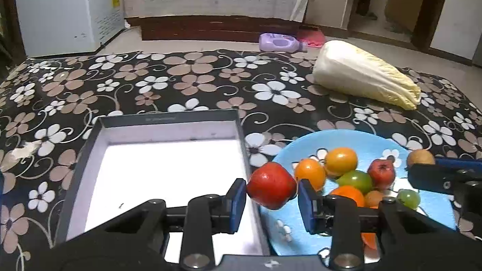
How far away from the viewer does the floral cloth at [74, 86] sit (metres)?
Roughly 0.371 m.
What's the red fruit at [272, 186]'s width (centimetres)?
Roughly 2.7 cm.
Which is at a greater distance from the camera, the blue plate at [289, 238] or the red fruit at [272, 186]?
The blue plate.
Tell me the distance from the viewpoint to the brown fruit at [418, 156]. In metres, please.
Roughly 0.168 m.
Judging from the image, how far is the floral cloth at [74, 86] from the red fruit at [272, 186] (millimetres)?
Roughly 448 mm.
